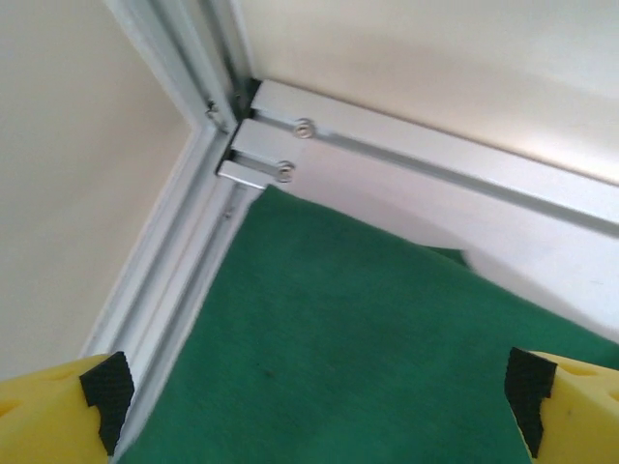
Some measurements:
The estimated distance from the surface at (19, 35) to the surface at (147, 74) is 6.6 cm.
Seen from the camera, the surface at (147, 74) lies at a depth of 19.1 cm.
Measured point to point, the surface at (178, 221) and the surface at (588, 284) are 21.6 cm apart.
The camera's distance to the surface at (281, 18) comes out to 18.7 cm.
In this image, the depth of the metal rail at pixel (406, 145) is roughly 20.7 cm.
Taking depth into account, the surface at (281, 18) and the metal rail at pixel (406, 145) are 9.1 cm apart.
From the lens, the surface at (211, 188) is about 22.5 cm away.
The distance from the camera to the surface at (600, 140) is 17.7 cm.
